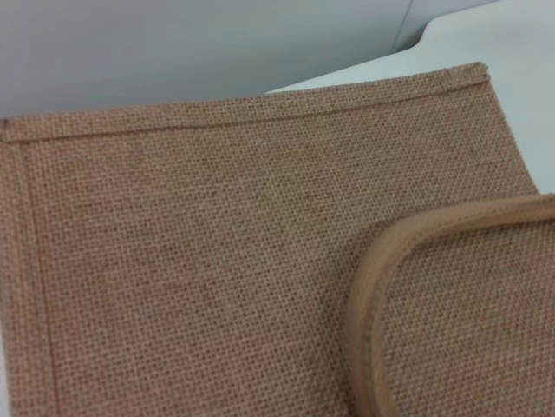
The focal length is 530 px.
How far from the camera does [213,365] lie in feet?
0.665

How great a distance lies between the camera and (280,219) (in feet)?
0.789

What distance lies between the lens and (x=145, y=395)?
0.635 feet

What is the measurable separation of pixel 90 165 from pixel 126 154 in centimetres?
1.6

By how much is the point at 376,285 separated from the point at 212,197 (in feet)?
0.270

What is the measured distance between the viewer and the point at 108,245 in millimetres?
222

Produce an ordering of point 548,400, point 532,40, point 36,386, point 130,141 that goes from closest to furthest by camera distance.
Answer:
point 36,386 < point 548,400 < point 130,141 < point 532,40

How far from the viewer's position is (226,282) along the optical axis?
221mm

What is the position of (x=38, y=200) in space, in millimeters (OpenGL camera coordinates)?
(-98, 4, -225)

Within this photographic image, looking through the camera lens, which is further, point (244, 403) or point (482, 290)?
point (482, 290)

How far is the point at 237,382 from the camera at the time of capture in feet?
0.659

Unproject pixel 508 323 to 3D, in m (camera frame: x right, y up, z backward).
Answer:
(0.103, -0.049, -0.232)

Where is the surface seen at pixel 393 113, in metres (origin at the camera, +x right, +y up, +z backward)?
(0.065, 0.051, -0.282)

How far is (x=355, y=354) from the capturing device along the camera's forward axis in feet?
0.687

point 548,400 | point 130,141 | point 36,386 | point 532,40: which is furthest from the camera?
point 532,40

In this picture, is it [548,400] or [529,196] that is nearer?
[548,400]

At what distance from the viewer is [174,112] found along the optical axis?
25.7 cm

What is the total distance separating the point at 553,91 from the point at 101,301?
330 mm

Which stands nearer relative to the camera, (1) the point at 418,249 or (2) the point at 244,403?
(2) the point at 244,403

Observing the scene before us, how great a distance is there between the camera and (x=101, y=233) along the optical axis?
0.223 m

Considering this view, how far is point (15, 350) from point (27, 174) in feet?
0.252

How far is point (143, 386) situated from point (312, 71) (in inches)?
9.38

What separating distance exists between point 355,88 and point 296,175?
0.066 metres
